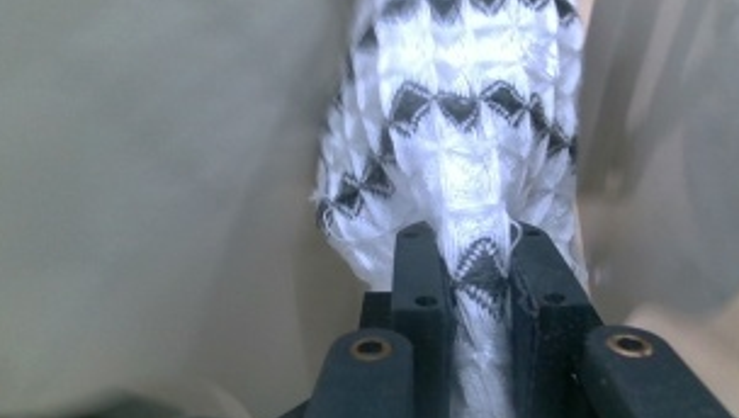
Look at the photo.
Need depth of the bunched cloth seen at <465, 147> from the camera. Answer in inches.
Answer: 3.9 in
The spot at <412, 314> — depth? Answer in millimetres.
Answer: 70 mm
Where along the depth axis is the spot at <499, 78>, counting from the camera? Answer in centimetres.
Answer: 10.8 cm
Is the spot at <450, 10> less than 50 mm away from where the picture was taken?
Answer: No
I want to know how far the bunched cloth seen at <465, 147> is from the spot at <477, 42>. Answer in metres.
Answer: 0.026 m
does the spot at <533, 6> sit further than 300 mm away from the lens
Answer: No
